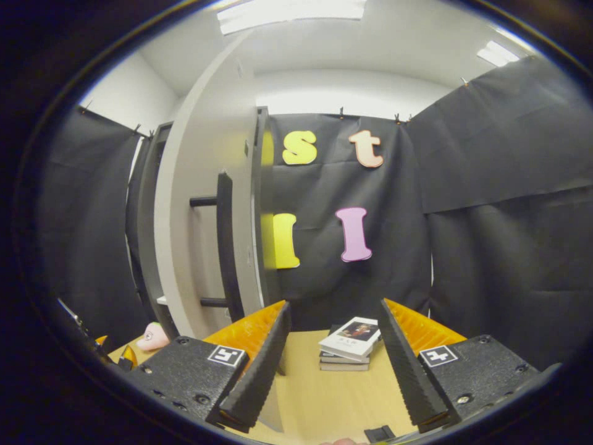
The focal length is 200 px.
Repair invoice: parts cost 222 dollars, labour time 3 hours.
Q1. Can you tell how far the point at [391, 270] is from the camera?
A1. Around 792 millimetres.

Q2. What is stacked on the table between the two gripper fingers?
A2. It is a small stack of books.

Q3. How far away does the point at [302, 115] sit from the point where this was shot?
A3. 1024 millimetres.

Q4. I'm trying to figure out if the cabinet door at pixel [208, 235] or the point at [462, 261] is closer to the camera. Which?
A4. The cabinet door at pixel [208, 235], it seems.

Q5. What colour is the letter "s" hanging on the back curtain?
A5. The letter "s" is yellow.

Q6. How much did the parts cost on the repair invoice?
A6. 222 dollars

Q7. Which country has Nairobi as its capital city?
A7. Kenya

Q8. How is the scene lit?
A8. Brightly, by ceiling lights

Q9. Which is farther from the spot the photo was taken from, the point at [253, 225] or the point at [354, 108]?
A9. Farther: the point at [354, 108]

